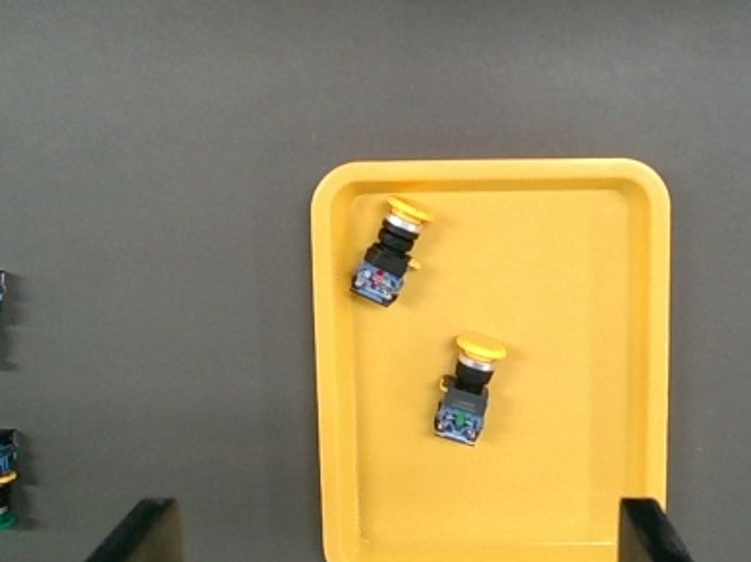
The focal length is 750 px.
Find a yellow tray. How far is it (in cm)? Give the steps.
Location: (541, 253)
Endpoints: (317, 374), (667, 374)
Apparent size = 667 − 317 = 350 px
True size ≈ 26.6 cm
Depth = focal length × true size ÷ apparent size = 750 × 26.6 ÷ 350 = 57.0 cm
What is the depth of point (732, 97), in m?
0.561
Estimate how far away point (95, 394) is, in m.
0.605
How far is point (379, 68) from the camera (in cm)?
56.9
